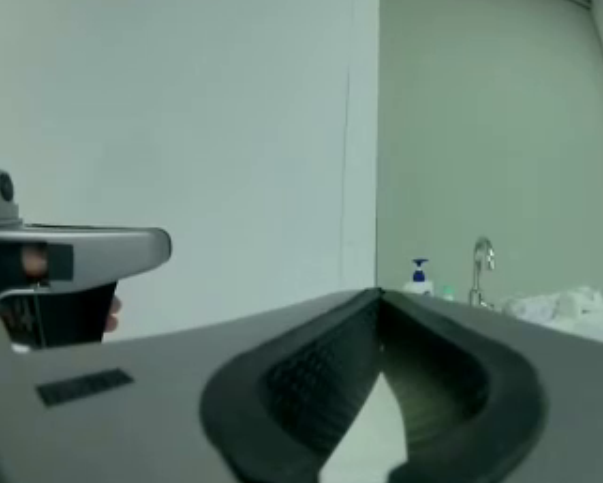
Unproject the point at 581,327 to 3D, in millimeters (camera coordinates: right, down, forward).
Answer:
(718, 302, 555)

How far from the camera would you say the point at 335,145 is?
2.379ft

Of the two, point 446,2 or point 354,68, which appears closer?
point 354,68

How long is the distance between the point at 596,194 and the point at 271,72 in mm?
1479

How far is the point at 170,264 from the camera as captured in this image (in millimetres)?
768

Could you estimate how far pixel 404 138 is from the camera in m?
0.871

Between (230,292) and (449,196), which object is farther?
(449,196)

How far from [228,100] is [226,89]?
3.6cm

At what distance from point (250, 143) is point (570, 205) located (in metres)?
1.274

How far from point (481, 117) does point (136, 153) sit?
3.835 feet

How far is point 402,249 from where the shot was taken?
894 mm

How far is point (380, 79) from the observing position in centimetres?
86.2

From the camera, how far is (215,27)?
73.3 cm

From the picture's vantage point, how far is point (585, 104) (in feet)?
2.662

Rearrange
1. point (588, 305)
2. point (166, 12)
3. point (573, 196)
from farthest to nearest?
1. point (573, 196)
2. point (166, 12)
3. point (588, 305)

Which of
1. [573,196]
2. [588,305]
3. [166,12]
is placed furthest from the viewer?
[573,196]

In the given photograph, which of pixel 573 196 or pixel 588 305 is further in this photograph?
pixel 573 196

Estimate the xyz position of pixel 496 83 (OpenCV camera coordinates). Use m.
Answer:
(0.773, -0.615, 0.834)

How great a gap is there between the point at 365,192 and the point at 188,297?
20.78 inches

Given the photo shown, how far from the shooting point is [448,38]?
0.832m

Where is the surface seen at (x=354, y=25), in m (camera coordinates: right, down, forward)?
(0.127, -0.660, 0.703)

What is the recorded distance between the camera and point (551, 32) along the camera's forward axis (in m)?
0.787

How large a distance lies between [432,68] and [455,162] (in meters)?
0.386
